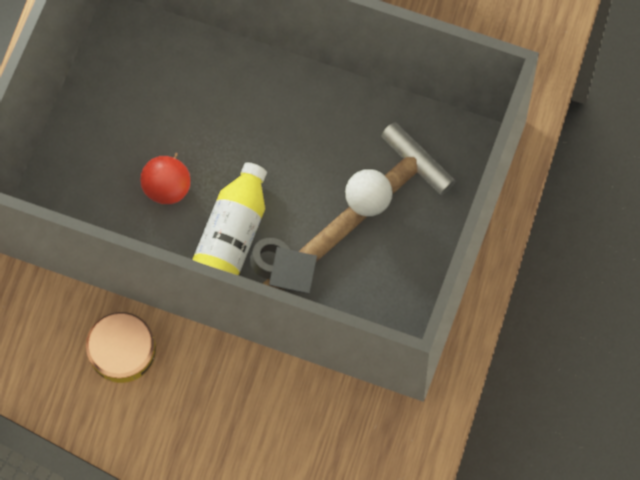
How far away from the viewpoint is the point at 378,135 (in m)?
2.81

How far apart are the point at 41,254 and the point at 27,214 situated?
15.3cm

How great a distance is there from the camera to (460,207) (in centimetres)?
277.6

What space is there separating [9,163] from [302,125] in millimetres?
383

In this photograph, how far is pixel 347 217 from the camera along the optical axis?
2.75m

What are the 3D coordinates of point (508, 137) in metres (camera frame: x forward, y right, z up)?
(2.578, 0.224, 0.122)

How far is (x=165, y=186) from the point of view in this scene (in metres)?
2.73

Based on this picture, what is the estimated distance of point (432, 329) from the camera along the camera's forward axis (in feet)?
8.19

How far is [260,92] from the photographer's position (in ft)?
9.29

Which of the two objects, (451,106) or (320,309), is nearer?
(320,309)

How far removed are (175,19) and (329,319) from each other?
0.56 m

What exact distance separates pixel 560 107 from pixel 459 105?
133mm

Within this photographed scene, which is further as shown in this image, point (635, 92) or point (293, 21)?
point (635, 92)

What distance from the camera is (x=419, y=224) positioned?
2.77m

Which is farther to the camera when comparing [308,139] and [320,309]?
[308,139]

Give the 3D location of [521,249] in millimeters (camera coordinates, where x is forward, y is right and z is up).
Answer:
(2759, 257, -12)

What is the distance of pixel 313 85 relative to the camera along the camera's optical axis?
2.83m
